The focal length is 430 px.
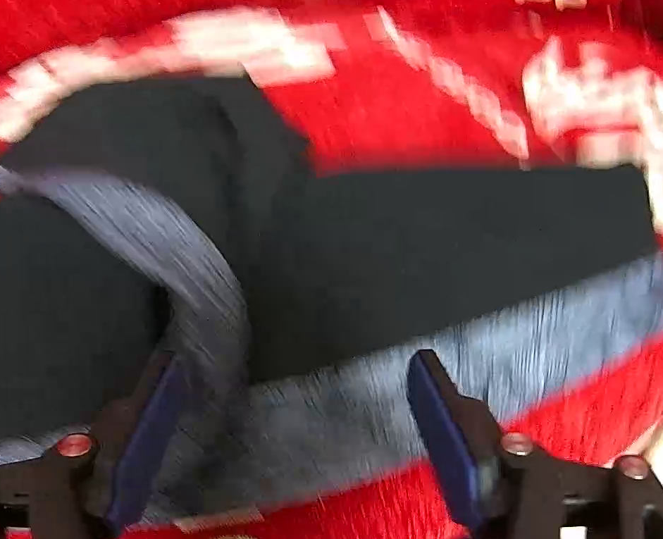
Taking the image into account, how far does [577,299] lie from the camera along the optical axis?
21.2 centimetres

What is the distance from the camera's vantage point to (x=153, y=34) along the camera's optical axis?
403 mm

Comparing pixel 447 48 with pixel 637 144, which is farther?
pixel 447 48

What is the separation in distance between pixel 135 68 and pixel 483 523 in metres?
0.427

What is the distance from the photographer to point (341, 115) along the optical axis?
302 millimetres

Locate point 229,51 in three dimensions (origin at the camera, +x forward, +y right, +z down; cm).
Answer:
(37.2, -9.5, -21.0)

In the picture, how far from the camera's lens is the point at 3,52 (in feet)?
1.123

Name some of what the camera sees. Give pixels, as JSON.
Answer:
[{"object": "grey patterned band", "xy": [517, 347]}]

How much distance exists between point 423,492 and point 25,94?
0.470 m

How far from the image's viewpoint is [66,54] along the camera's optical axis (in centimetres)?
38.7

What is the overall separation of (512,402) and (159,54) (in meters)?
0.417

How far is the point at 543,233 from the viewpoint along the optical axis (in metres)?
0.228

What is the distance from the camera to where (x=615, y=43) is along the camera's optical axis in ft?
1.587

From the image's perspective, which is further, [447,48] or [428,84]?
[447,48]

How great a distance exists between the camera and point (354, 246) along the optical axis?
0.206 meters

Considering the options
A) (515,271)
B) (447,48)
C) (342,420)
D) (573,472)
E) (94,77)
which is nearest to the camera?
(573,472)

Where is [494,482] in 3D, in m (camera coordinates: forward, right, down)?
(0.072, 0.032, 0.041)

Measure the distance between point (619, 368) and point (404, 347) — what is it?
0.139 m
